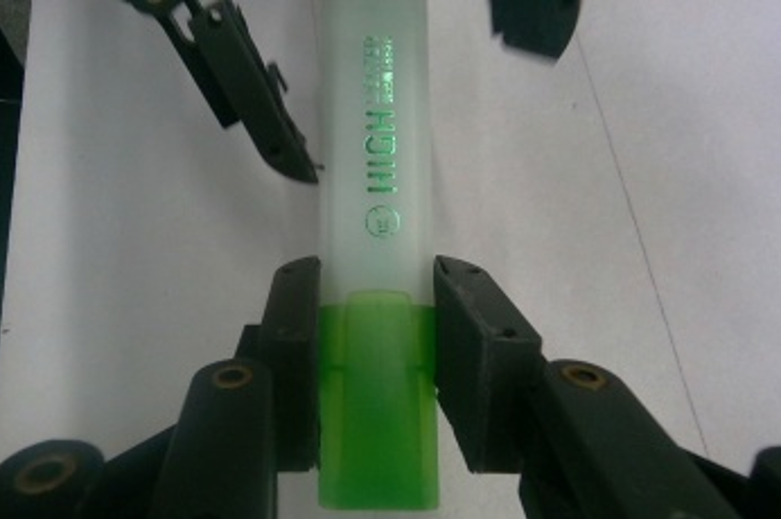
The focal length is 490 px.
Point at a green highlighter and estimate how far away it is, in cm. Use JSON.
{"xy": [378, 402], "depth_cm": 8.0}
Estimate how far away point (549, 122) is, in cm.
16.5
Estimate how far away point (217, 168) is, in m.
0.163
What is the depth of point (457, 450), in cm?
13.4
